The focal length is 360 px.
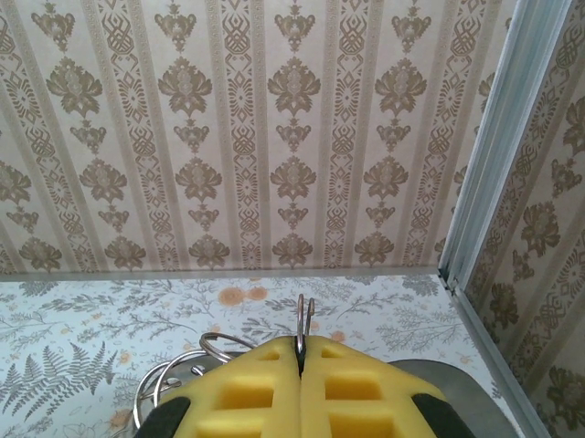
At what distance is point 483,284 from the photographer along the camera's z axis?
1.867 ft

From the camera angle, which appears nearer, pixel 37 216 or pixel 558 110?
pixel 558 110

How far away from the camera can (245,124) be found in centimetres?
49.2

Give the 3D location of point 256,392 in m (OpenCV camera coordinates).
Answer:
(-0.008, 0.035, 0.070)

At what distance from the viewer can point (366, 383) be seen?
0.228 feet

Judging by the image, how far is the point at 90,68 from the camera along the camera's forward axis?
44.5 centimetres

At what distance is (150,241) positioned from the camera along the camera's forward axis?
59.1cm

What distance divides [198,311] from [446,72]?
47.8 cm

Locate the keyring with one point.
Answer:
(304, 315)

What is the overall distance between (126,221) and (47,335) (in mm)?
191

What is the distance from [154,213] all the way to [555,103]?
0.56 m

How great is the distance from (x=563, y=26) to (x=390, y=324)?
1.378ft

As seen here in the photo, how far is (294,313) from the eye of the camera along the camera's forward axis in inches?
20.75

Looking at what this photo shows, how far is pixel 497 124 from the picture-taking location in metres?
0.48

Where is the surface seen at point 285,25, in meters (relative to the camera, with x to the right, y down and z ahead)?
(-0.011, -0.233, 0.426)

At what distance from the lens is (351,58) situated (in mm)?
451

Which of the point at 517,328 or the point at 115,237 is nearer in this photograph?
the point at 517,328

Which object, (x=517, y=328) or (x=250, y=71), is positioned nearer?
(x=250, y=71)
